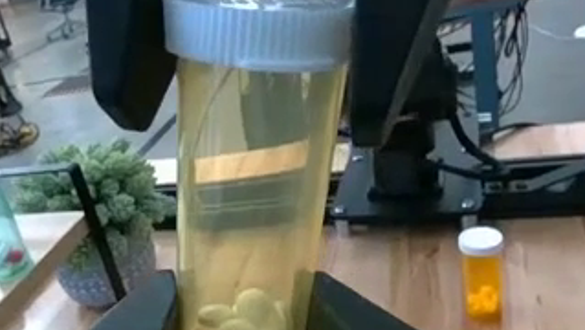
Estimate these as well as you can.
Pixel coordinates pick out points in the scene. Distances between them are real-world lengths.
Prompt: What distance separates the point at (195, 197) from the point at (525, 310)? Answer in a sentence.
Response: The straight-line distance between the point at (195, 197) and the point at (525, 310) is 15.5 inches.

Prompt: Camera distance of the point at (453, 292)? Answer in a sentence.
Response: Looking through the camera, the point at (453, 292) is about 18.1 inches away.

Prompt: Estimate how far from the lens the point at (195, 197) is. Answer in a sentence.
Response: The z-distance from the camera to the point at (195, 197) is 3.6 inches.

